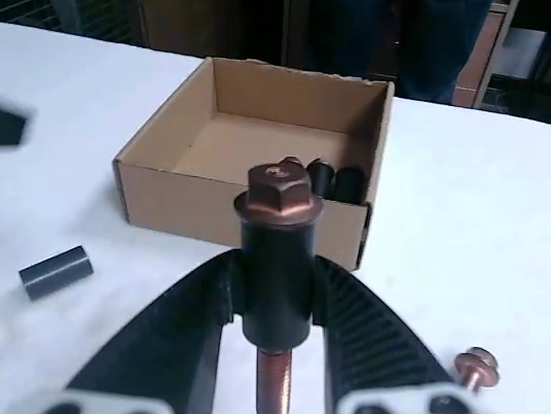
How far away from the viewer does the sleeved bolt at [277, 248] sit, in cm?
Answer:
11.5 cm
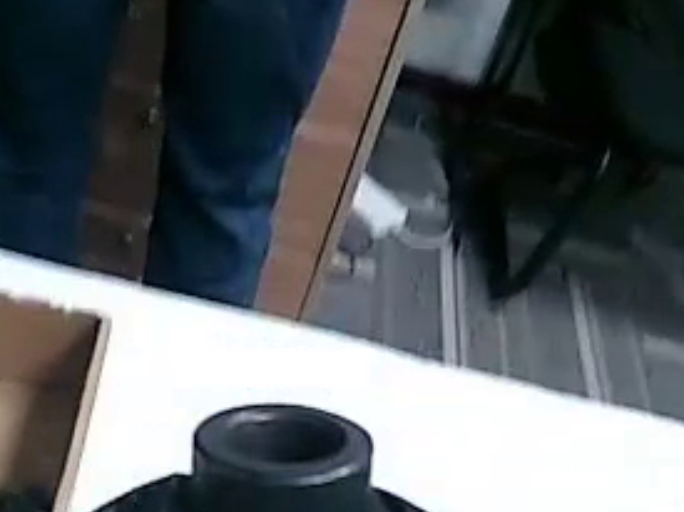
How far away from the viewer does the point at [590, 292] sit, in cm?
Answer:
195.1 cm
